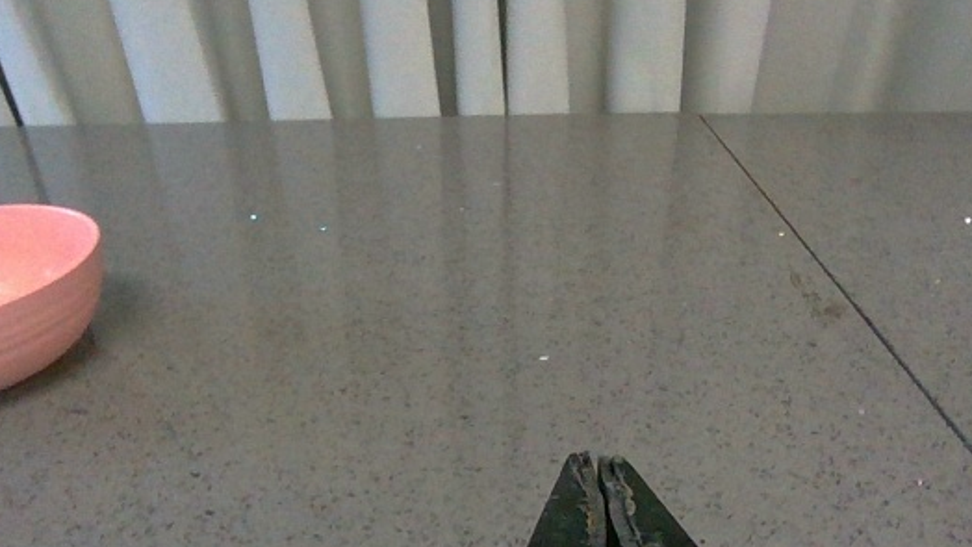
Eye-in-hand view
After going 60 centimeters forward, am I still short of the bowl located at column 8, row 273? no
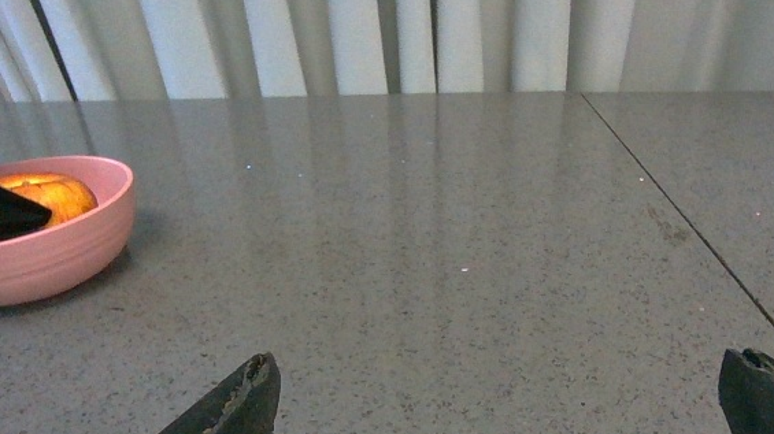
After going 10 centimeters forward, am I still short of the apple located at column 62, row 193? yes
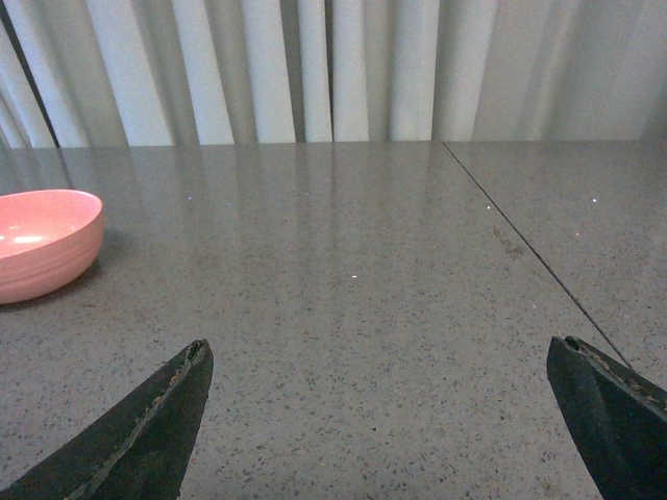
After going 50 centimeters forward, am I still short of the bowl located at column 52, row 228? no
